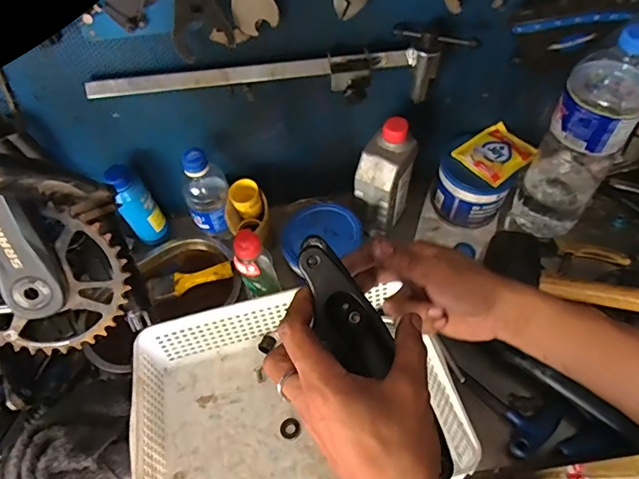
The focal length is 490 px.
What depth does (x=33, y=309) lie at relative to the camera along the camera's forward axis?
15.45 inches

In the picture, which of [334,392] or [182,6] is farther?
[182,6]

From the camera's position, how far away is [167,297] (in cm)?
67.8

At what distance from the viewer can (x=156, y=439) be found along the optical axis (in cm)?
54.4

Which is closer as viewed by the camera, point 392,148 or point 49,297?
point 49,297

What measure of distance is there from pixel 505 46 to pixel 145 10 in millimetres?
399

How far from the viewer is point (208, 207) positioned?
662 mm

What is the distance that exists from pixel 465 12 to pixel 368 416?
1.485 ft

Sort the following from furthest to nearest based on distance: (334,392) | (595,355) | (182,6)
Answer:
1. (182,6)
2. (595,355)
3. (334,392)

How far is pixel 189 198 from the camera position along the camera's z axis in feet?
2.138

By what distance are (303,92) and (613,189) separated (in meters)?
0.498

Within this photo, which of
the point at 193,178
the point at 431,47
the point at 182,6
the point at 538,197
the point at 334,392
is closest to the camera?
the point at 334,392

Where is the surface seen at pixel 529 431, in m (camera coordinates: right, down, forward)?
(0.229, 0.209, 0.532)

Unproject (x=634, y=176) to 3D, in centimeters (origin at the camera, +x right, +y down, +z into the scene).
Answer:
(47.9, -9.5, 74.4)

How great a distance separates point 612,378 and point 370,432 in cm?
23.4

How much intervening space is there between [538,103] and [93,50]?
0.565m

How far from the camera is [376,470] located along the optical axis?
0.884 ft

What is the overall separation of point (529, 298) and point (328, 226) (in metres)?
0.288

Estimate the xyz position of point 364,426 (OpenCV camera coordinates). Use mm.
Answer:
(25, 106, 276)

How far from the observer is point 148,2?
0.467 meters

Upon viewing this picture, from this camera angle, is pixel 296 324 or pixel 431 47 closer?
pixel 296 324

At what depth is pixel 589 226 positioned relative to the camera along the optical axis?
71.8 cm

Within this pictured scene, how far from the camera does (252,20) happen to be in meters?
0.513
